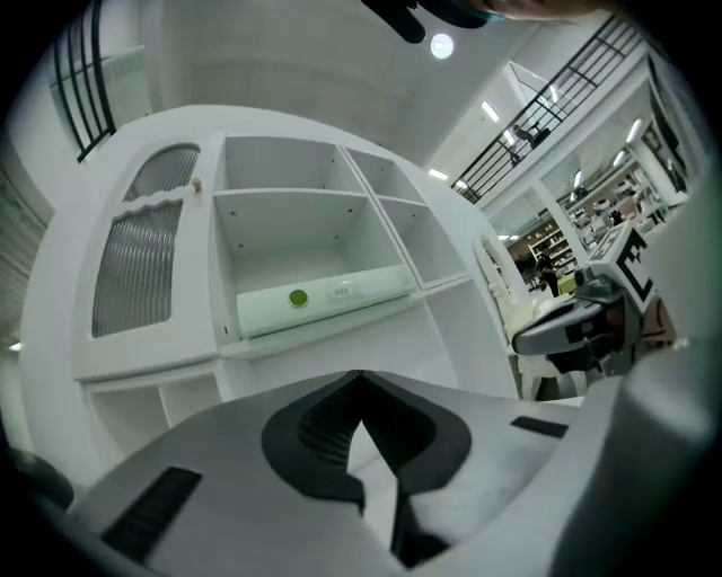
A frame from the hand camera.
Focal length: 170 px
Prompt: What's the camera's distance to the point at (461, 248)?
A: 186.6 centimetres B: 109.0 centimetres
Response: B

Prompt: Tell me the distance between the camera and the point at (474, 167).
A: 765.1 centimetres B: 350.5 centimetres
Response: B

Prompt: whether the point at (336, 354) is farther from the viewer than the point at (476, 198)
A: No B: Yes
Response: A

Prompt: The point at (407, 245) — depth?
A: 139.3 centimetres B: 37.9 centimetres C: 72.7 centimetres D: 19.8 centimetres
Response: C

